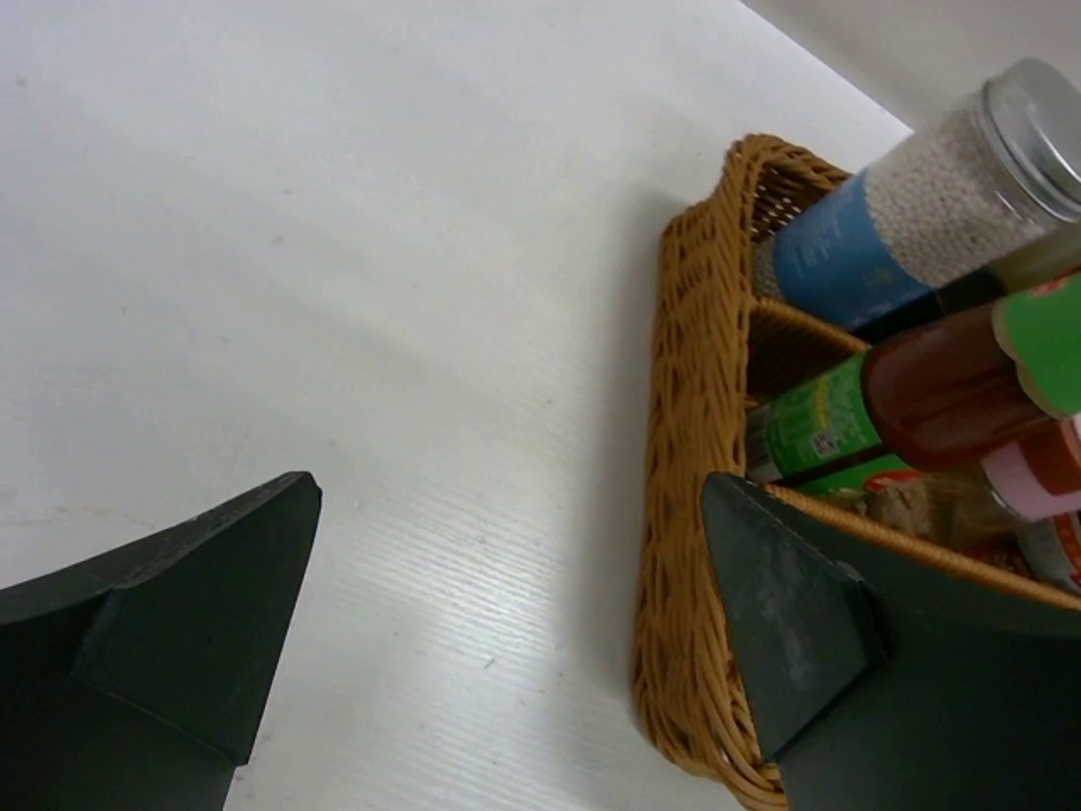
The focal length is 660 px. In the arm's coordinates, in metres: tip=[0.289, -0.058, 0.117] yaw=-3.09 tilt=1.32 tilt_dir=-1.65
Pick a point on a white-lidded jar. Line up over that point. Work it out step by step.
White-lidded jar: at (985, 181)
Where the gripper would land: (389, 568)
Error right in the image ≈ 0.160 m
Error up in the image ≈ 0.117 m
Image right, in the arm's axes = (cos(yaw), sin(yaw)) = (cos(-3.09), sin(-3.09)) = (-0.999, -0.052)
Image up, in the arm's axes = (-sin(yaw), cos(yaw)) = (0.052, -0.999)
Move = error right · image right + error up · image up = 0.160 · (-0.999, -0.052) + 0.117 · (0.052, -0.999) = (-0.154, -0.125) m
Target = tip + move = (0.289, -0.058) + (-0.154, -0.125) = (0.135, -0.183) m
Length of the move = √((-0.154)² + (-0.125)²) = 0.198 m
Lined up before the move (within 0.02 m)? 0.198 ≥ 0.02, so no
